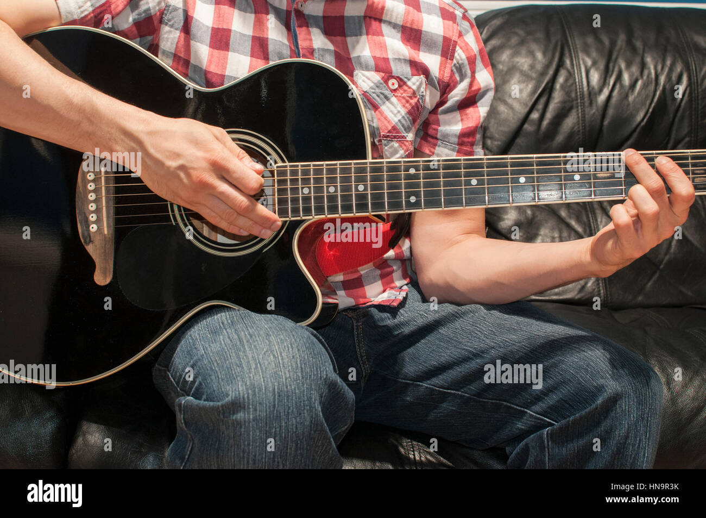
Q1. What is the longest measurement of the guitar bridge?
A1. 13.2 centimetres.

